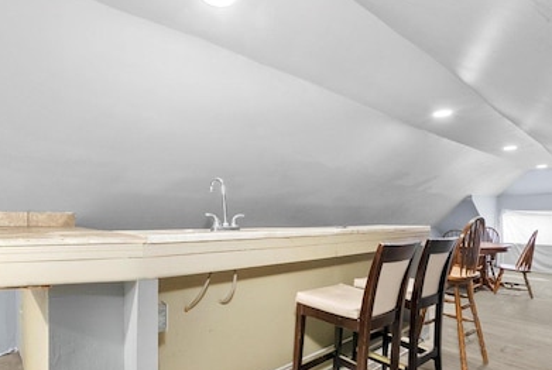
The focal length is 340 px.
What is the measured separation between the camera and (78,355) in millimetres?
1303

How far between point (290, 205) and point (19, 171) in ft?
9.19

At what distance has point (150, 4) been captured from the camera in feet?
5.93

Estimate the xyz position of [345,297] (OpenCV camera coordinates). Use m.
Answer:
(0.37, 0.61, 1.74)

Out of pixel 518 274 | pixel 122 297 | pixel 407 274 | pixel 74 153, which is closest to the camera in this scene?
pixel 122 297

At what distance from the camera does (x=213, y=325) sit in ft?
5.77

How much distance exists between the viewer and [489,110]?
3.21 metres

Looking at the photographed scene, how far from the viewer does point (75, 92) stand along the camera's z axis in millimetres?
2141

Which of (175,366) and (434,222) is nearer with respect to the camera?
(175,366)

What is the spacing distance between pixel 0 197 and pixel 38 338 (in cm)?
143

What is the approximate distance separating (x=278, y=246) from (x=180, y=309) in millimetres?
583

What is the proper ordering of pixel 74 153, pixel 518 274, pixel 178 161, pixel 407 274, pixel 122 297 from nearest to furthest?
pixel 122 297 < pixel 407 274 < pixel 74 153 < pixel 178 161 < pixel 518 274

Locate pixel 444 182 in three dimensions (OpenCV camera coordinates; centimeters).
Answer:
(306, 0, 605)

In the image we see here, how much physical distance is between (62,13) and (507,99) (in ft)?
8.96

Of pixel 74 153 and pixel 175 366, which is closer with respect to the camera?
pixel 175 366

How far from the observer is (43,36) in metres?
1.86

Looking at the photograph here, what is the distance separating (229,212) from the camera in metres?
3.96

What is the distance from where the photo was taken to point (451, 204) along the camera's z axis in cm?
736

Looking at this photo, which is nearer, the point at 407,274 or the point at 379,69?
the point at 407,274

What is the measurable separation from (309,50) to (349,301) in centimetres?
151

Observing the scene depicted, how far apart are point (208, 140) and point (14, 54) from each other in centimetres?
132

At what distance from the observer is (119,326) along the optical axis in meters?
1.38

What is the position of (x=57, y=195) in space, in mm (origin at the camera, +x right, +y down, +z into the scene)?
(-1656, 102, 2652)
